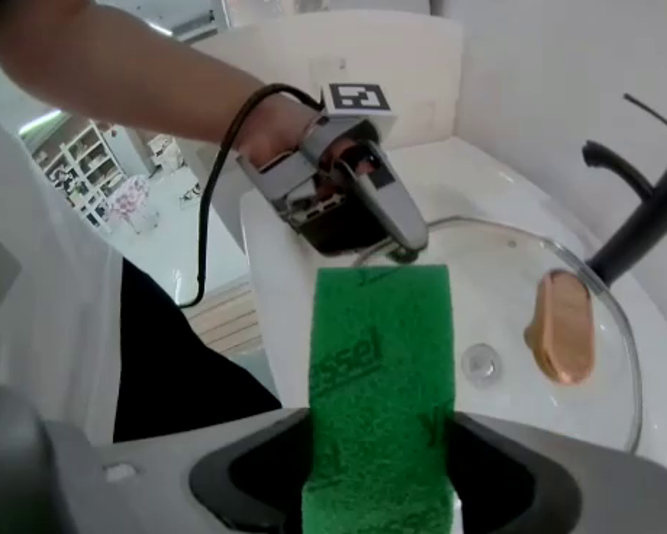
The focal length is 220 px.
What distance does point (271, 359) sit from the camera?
0.548 ft

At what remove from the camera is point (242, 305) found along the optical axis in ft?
4.333

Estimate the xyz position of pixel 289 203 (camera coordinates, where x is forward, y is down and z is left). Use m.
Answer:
(0.193, -0.055, 0.039)

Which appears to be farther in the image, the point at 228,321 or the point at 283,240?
the point at 228,321

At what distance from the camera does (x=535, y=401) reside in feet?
0.342

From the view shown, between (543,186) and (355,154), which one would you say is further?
(543,186)

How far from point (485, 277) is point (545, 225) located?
140mm

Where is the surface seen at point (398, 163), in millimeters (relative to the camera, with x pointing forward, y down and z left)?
(339, -173, -99)

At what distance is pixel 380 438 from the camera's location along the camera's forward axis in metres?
0.082

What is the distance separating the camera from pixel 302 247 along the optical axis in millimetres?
243

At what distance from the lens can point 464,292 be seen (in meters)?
0.180

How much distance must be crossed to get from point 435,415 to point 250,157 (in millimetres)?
235

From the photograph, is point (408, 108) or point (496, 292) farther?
point (408, 108)

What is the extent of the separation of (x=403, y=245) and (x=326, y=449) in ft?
0.497

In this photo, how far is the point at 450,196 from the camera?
0.879 ft

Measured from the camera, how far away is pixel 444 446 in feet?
0.240

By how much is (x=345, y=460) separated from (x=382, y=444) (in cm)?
2.0

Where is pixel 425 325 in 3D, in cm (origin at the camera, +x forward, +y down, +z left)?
(9.9, 2.9, -4.5)

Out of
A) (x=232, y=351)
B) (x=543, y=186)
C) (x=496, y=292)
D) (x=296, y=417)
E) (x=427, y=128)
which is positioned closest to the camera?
(x=296, y=417)

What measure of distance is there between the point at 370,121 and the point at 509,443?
0.231 metres

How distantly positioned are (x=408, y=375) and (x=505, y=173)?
1.207ft

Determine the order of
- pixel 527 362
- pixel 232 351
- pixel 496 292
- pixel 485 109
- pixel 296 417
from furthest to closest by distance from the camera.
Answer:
pixel 232 351 → pixel 485 109 → pixel 496 292 → pixel 527 362 → pixel 296 417

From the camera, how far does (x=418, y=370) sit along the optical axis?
0.297 feet
